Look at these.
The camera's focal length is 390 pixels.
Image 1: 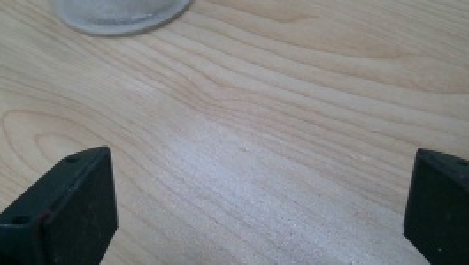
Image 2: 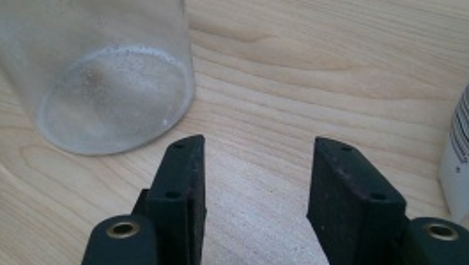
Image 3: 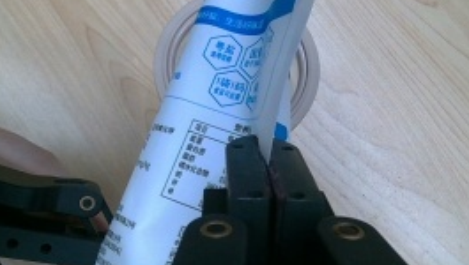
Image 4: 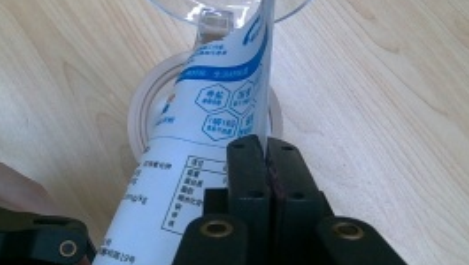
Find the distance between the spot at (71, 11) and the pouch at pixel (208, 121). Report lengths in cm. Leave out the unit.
20.4

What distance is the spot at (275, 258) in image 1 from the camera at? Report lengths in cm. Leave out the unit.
11.8

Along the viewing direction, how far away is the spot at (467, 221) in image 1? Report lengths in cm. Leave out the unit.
7.4

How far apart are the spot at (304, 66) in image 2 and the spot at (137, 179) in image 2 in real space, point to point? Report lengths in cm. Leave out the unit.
10.3

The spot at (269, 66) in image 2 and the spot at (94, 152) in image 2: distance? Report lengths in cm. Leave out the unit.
9.7

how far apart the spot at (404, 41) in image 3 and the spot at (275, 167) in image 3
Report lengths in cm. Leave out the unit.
24.2

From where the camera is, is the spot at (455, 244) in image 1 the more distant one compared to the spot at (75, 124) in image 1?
No

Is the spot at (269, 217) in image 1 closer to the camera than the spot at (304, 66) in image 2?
Yes

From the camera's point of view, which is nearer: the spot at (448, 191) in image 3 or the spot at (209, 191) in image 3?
spot at (209, 191) in image 3

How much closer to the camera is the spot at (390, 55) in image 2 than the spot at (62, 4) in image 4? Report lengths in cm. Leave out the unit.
8.8

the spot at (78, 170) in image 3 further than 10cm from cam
Yes

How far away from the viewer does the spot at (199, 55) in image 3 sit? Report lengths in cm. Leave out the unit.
13.7

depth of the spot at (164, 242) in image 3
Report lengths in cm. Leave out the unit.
10.7

